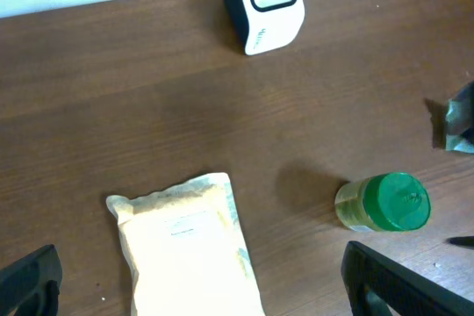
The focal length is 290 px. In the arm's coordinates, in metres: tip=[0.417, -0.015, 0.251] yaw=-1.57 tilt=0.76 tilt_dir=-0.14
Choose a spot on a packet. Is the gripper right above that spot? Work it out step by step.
Packet: at (182, 237)
Spot straight below the gripper: (173, 248)
Offset right in the picture ≈ 0.009 m
Offset up in the picture ≈ 0.012 m
Picture right, in the arm's axes = (cos(yaw), sin(yaw)) = (cos(-1.57), sin(-1.57)) = (0.001, -1.000)
Picture up, in the arm's axes = (-sin(yaw), cos(yaw)) = (1.000, 0.001)
Move = offset right × picture right + offset up × picture up = 0.009 × (0.001, -1.000) + 0.012 × (1.000, 0.001) = (0.012, -0.009) m
Goal = tip + move = (0.417, -0.015) + (0.012, -0.009) = (0.429, -0.024) m
Distance to move = √(0.012² + (-0.009)²) = 0.015 m
Lined up (within 0.02 m)? 0.015 < 0.02, so yes
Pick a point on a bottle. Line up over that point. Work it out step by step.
Bottle: at (383, 203)
Spot straight below the gripper: (173, 248)
Offset right in the picture ≈ 0.221 m
Offset up in the picture ≈ 0.049 m
Picture right, in the arm's axes = (cos(yaw), sin(yaw)) = (cos(-1.57), sin(-1.57)) = (0.001, -1.000)
Picture up, in the arm's axes = (-sin(yaw), cos(yaw)) = (1.000, 0.001)
Move = offset right × picture right + offset up × picture up = 0.221 × (0.001, -1.000) + 0.049 × (1.000, 0.001) = (0.049, -0.221) m
Goal = tip + move = (0.417, -0.015) + (0.049, -0.221) = (0.466, -0.236) m
Distance to move = √(0.049² + (-0.221)²) = 0.226 m
Already lined up (within 0.02 m)? 0.226 ≥ 0.02, so no
